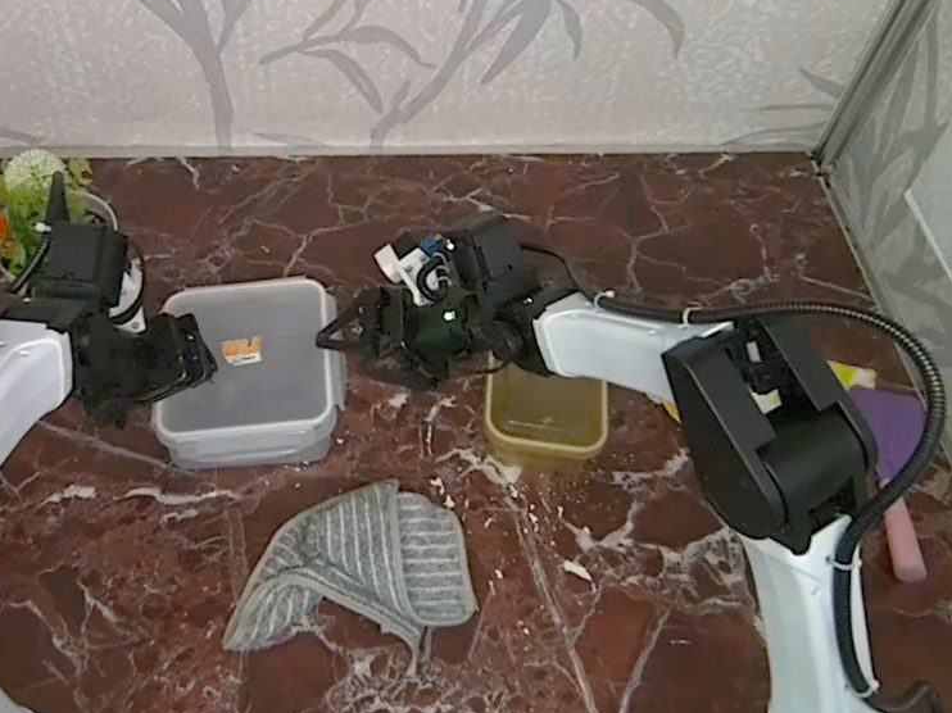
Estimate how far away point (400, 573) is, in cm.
82.5
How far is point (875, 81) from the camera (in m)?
1.148
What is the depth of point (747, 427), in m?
0.574
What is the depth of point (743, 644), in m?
0.848
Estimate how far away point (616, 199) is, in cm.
119.3
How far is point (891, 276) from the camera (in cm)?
116.1
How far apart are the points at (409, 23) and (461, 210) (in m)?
0.238
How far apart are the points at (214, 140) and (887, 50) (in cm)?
83.2
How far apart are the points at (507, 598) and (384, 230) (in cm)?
45.7
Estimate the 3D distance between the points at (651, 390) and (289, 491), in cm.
41.5
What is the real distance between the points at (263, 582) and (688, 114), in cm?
80.7
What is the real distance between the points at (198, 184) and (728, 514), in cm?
78.7
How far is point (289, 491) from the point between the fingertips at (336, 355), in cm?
14.3
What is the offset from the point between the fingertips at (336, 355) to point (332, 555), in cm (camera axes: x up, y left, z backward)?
-16.3, 0.3, 12.4
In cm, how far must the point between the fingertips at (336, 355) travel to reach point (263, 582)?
23.0
